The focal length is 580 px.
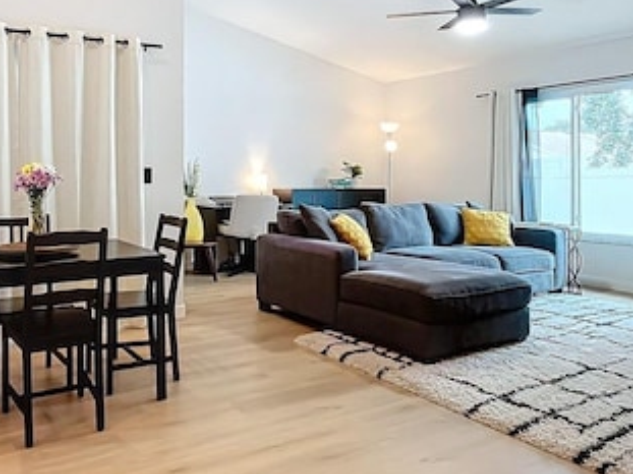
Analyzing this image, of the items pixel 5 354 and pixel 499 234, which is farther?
pixel 499 234

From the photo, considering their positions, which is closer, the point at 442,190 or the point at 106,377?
the point at 106,377

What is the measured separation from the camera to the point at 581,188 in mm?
6946

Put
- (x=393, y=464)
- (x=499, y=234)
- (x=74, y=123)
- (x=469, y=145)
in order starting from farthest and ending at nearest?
(x=469, y=145) → (x=499, y=234) → (x=74, y=123) → (x=393, y=464)

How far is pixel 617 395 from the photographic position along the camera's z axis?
11.3ft

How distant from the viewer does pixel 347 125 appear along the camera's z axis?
8.37 meters

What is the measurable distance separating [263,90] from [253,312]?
11.9 ft

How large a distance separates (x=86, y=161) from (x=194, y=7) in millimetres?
3547

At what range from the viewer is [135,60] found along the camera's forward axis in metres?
4.08

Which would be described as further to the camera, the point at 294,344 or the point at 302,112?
the point at 302,112

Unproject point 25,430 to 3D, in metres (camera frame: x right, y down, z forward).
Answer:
(-1.26, 0.84, 2.36)

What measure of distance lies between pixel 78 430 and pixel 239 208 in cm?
417

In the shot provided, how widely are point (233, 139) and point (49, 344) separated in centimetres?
520

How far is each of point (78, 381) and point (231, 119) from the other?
4.90 m

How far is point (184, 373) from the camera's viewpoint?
339 centimetres

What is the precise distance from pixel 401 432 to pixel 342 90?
245 inches

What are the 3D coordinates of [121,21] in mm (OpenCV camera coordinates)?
(-1472, -1631, 4067)

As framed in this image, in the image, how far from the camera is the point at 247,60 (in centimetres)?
736

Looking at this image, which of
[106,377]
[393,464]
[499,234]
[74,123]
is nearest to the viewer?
[393,464]

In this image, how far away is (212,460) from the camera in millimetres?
2395

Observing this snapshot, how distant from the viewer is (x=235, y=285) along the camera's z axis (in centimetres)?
619

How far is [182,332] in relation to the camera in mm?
4225

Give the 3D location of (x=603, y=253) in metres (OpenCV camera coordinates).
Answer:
(2.81, 0.12, 6.76)
